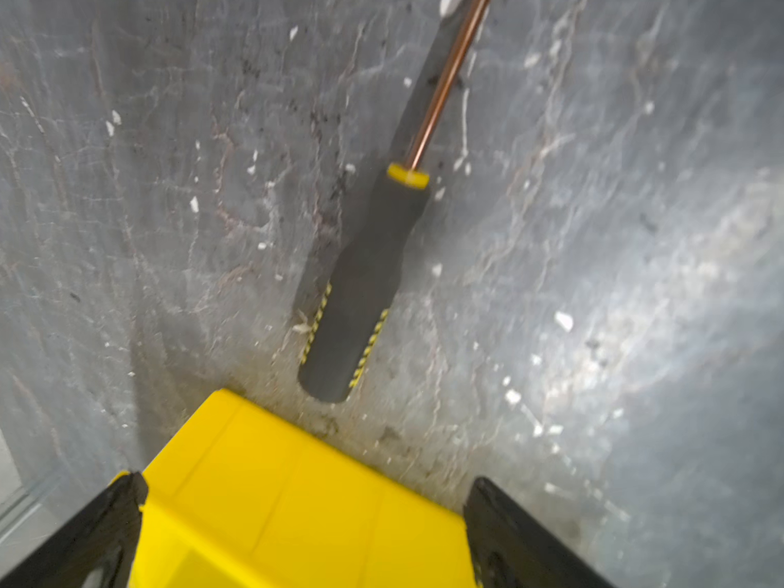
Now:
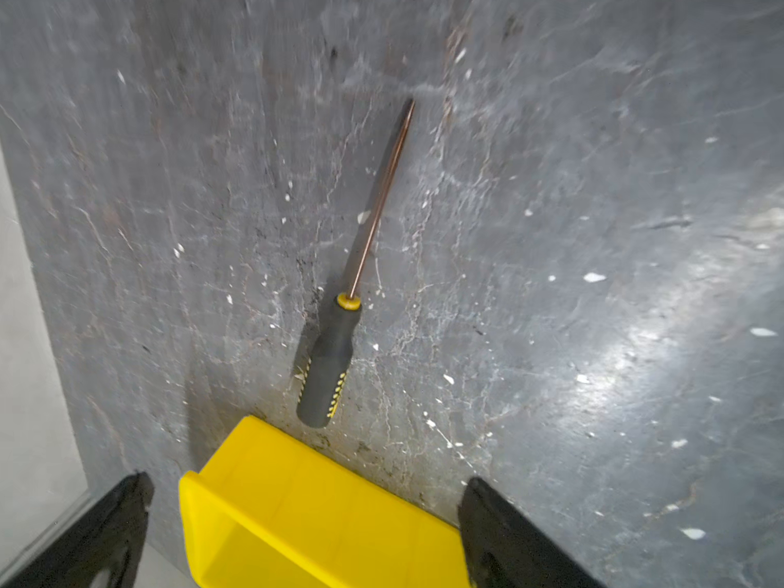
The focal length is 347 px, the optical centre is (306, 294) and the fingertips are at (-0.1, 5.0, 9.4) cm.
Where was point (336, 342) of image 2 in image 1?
[381, 252]
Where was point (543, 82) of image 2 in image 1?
out of view
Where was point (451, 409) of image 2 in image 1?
[556, 373]
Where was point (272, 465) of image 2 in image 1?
[255, 460]
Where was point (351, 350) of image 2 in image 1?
[397, 277]
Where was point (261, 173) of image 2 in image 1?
out of view
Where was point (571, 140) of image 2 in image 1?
out of view
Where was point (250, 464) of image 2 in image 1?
[223, 455]
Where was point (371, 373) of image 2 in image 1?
[422, 316]
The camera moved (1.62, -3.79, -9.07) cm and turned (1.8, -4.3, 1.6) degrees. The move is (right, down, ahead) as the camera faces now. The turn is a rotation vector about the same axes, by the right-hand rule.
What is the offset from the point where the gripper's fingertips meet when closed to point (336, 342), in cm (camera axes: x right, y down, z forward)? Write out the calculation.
Same point in image 1: (381, 252)
Lens distortion: small
Corrected for the turn = (381, 252) rotated by (-1.8, 4.3, -1.6) degrees = (407, 260)
Parallax in y = 260 - 342 = -82 px
Pixels from centre = 260 - 294 = -34 px
Depth = (focal length × move down - pixels from centre × move ahead) / parallax = (347 × (-3.79) - (-34) × (-9.07)) / (-82) = (-1315.13 - 308.38) / (-82) = -1623.51 / (-82) = 19.8 cm
Right of the camera ≈ 1.7 cm
Down from the camera ≈ 2.6 cm
From the fingertips = (right, down, depth) - fingertips = (1.7, 2.6, 19.8) - (-0.1, 5.0, 9.4) = (1.8, -2.4, 10.4) cm
Between the fingers? no
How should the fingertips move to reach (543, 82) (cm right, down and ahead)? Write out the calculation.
Same point in image 1: out of view, so can't triangulate
Estimated depth ≈ 13.3 cm
Right of the camera ≈ 9.1 cm
Down from the camera ≈ -7.7 cm
From the fingertips = (right, down, depth) - fingertips = (9.1, -7.7, 13.3) - (-0.1, 5.0, 9.4) = (9.2, -12.7, 3.9) cm
Between the fingers? no
